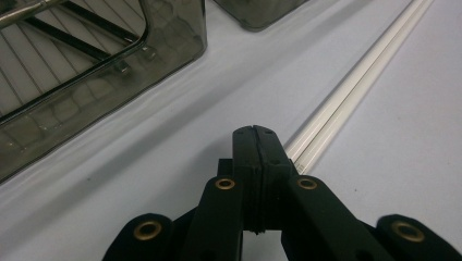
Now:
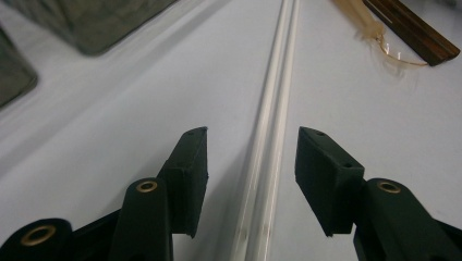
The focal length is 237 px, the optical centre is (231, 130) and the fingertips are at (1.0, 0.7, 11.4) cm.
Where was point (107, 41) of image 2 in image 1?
[268, 18]
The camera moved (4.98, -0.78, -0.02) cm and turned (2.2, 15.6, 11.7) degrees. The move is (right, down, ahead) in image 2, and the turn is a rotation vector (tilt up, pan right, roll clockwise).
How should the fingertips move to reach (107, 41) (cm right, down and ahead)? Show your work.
Match in image 1: (268, 18)
Lens distortion: small
Without the rotation = (268, 18) rotated by (-2.2, -15.6, -11.7) degrees = (181, 30)
Shift in x = 181 − 107 = 74 px
Pixels from centre = 181 − 231 = -50 px
Depth = (focal length × move right − pixels from centre × move ahead) ÷ shift = (237 × 4.98 − (-50) × (-0.02)) ÷ 74 = (1180.26 − 1) ÷ 74 = 1179.26 ÷ 74 = 15.9 cm
Right of the camera = (x − centre x) × depth ÷ focal length = (107 − 231) × 15.9 ÷ 237 = -8.3 cm
Down from the camera = (y − centre y) × depth ÷ focal length = (41 − 130) × 15.9 ÷ 237 = -6.0 cm
Offset = (right, down, depth) − fingertips = (-8.3, -6.0, 15.9) − (1.0, 0.7, 11.4) = (-9.3, -6.7, 4.5) cm
Between the fingers? no
